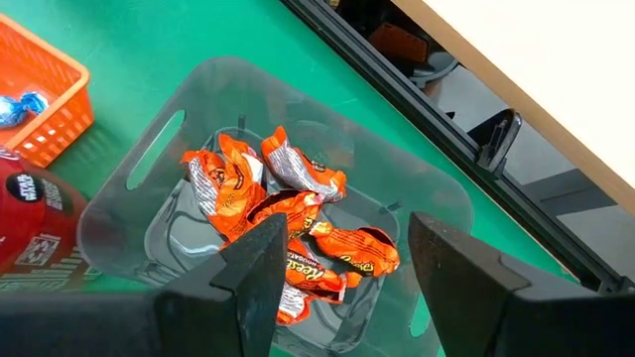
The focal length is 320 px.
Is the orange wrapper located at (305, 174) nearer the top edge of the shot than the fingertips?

yes

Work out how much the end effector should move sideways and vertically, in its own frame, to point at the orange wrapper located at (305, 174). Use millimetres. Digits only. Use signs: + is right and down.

(-17, 25)

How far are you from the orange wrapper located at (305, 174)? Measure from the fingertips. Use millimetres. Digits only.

134

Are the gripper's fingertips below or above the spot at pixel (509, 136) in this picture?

below

